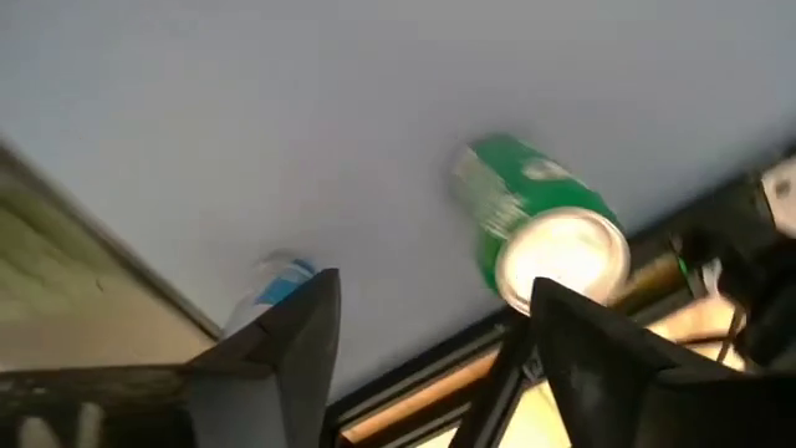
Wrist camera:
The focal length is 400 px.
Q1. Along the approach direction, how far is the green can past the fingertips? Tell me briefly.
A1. 6.0 centimetres forward.

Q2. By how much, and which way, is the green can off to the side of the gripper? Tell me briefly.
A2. Around 5.1 centimetres right.

